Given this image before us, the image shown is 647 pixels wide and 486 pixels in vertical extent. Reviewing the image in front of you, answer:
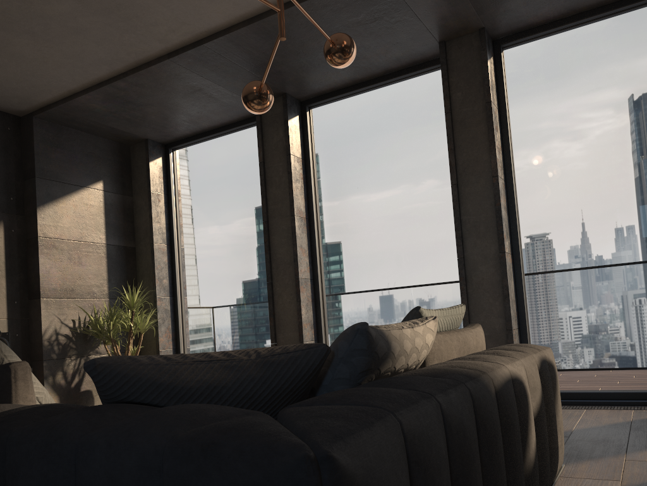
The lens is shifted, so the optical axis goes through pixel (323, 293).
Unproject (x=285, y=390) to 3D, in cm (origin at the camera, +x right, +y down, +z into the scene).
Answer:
(-9, 21, 125)

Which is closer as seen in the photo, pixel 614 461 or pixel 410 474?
pixel 410 474

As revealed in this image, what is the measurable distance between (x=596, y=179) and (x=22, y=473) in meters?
4.38

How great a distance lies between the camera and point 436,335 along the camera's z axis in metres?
1.97

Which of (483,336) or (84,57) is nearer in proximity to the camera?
(483,336)

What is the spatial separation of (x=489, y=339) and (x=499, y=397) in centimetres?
305

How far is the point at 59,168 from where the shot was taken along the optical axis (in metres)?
5.73

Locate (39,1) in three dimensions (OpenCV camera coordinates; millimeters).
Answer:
(-1922, -1978, 3776)

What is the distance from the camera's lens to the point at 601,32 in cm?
428

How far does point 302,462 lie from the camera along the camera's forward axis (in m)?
0.71

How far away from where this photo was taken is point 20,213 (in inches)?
218

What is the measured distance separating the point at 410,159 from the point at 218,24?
6.46 feet

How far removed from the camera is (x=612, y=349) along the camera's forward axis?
4.21 m

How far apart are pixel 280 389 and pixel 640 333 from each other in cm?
377

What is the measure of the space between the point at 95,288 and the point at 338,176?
285 cm

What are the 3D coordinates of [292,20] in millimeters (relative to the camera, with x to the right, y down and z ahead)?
(-228, -2030, 4145)

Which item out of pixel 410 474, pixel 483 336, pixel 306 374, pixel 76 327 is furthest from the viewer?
pixel 76 327

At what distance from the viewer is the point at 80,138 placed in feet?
19.6

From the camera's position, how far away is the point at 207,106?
559 centimetres

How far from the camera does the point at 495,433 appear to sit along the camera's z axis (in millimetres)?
1346

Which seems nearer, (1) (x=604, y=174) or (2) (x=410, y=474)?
(2) (x=410, y=474)

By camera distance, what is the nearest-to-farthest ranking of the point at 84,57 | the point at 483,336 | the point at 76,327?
the point at 483,336 < the point at 84,57 < the point at 76,327

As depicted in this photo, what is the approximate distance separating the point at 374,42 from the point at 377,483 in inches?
175
